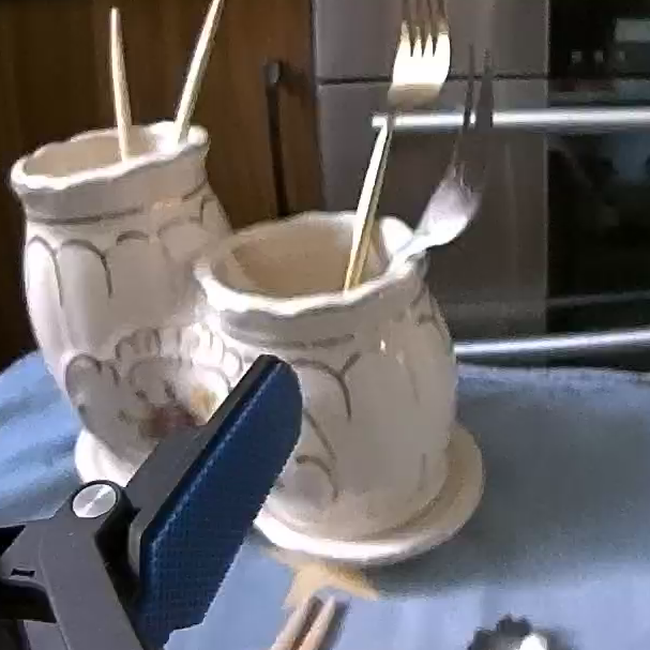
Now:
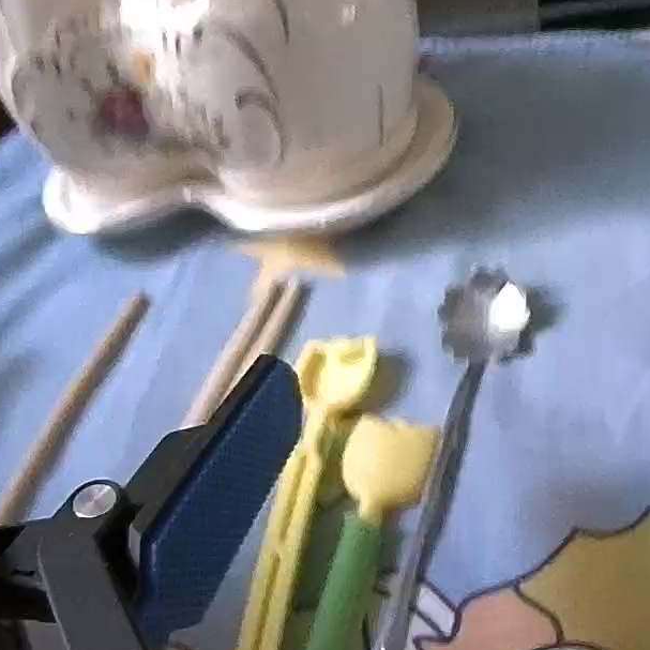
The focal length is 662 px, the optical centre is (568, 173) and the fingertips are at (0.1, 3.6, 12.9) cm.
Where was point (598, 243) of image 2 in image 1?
[610, 592]
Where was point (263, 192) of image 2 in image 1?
[308, 522]
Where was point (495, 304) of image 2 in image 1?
out of view
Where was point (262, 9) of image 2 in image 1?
[327, 389]
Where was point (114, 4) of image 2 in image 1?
[176, 336]
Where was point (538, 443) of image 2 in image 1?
out of view
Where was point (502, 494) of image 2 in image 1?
out of view
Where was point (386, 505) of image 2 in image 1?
out of view
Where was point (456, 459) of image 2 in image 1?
out of view
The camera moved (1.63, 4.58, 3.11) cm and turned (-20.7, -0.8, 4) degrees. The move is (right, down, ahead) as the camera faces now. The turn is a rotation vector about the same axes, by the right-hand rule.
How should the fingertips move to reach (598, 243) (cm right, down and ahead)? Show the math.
In image 1: (610, 592)
Lens distortion: too large to triangulate
Depth ≈ 21.1 cm
Right of the camera = (x − centre x) × depth / focal length = (598 − 568) × 21.1 / 662 = 1.0 cm
Down from the camera = (y − centre y) × depth / focal length = (243 − 173) × 21.1 / 662 = 2.2 cm
Offset = (right, down, depth) − fingertips = (1.0, 2.2, 21.1) − (0.1, 3.6, 12.9) = (0.9, -1.4, 8.2) cm
Between the fingers? no
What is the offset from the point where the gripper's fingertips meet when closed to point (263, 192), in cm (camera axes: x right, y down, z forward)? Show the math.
In image 1: (308, 522)
Lens distortion: too large to triangulate
Depth ≈ 19.9 cm
Right of the camera ≈ -9.9 cm
Down from the camera ≈ 0.6 cm
Offset = (right, down, depth) − fingertips = (-9.9, 0.6, 19.9) − (0.1, 3.6, 12.9) = (-10.0, -3.0, 7.0) cm
Between the fingers? no
